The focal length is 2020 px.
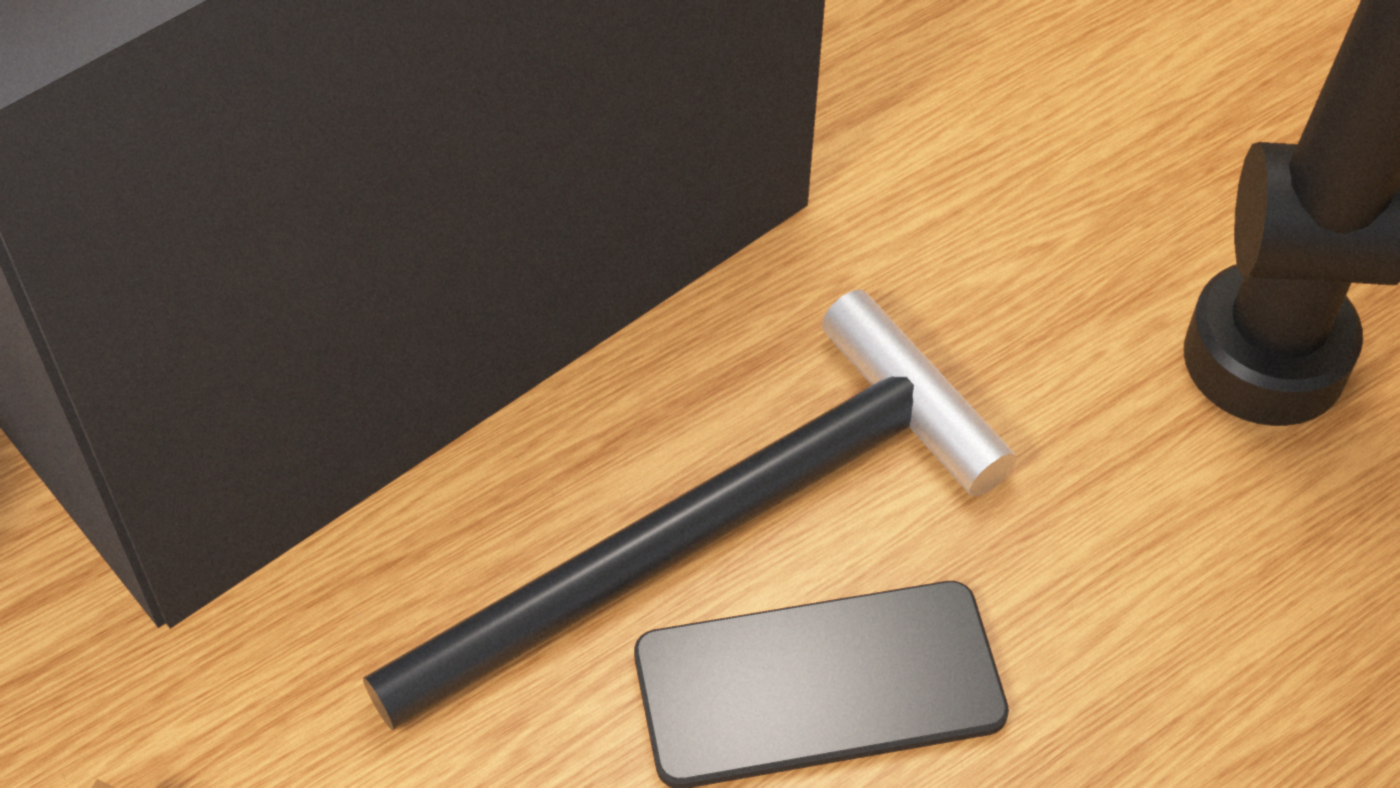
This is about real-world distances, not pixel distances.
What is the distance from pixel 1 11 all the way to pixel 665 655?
14.75 inches

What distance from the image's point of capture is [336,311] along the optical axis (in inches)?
31.30

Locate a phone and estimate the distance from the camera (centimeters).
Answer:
[818, 684], 84.3 centimeters

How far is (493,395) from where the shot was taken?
917 mm

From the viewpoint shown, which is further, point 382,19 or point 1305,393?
point 1305,393

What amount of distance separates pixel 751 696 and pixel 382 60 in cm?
30.4

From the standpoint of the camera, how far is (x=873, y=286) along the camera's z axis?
97.4 centimetres

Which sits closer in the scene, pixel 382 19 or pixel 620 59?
pixel 382 19

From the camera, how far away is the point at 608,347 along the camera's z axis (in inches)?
37.45

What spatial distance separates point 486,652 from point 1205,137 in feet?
1.520

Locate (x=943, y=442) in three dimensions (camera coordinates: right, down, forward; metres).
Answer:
(0.108, 0.022, 0.898)

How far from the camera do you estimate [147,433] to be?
76.5 cm

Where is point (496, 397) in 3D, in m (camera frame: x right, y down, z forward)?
(-0.093, 0.002, 0.920)

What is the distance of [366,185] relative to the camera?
75.6cm

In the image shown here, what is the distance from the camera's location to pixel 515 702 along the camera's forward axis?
0.845 m

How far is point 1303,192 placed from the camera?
82.7 centimetres

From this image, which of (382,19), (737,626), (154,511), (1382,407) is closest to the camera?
(382,19)

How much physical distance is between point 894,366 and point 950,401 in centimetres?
3.1
